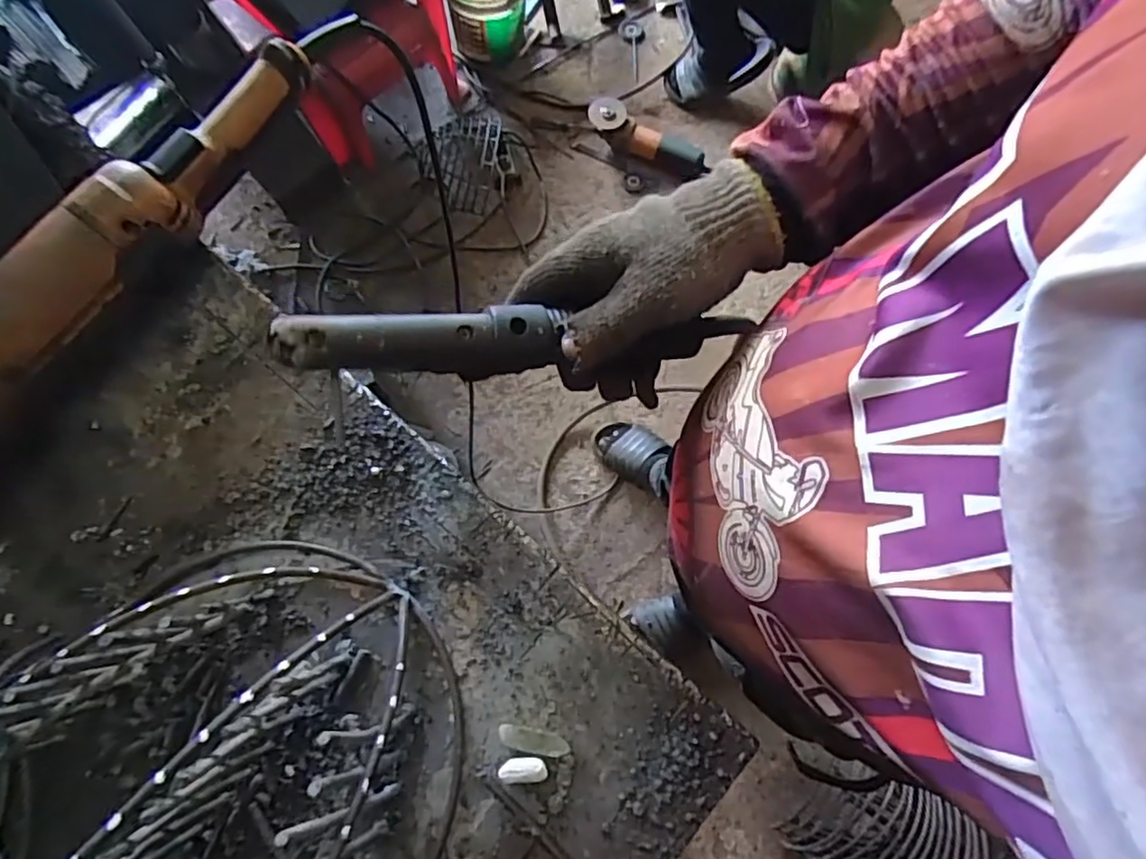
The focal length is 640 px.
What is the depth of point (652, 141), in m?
1.456
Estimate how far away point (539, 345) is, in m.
0.338
